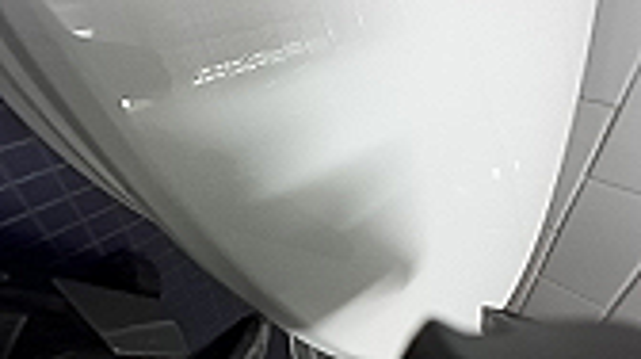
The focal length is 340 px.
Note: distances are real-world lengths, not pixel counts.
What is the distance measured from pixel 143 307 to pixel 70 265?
0.203m

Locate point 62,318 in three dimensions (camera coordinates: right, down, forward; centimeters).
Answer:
(-28.8, 14.8, 38.8)

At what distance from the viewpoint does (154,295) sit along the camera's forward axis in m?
0.581

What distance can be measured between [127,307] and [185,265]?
0.310m

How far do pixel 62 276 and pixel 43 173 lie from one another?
0.195 metres

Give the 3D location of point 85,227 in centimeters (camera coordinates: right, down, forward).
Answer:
(-40.4, 6.7, 59.9)

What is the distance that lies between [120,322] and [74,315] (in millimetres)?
59

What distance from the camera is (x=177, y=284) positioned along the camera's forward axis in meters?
0.800

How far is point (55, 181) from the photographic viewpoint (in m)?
0.541

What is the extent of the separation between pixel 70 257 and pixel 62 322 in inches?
10.26

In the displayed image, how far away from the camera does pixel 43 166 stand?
0.521 m

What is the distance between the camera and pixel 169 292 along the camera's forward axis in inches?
31.04

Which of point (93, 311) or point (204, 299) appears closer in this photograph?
point (93, 311)

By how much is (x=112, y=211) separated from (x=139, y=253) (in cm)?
11.7

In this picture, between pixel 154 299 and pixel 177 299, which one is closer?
pixel 154 299

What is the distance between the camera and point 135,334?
0.451m

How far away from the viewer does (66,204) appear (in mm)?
564

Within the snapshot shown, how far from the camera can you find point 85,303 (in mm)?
428

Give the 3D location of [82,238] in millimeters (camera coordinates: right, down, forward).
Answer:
(-413, 87, 602)

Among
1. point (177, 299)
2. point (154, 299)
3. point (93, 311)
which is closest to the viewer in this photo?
point (93, 311)

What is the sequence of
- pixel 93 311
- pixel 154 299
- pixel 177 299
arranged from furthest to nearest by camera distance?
pixel 177 299 > pixel 154 299 > pixel 93 311

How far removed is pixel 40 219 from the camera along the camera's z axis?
0.543 metres
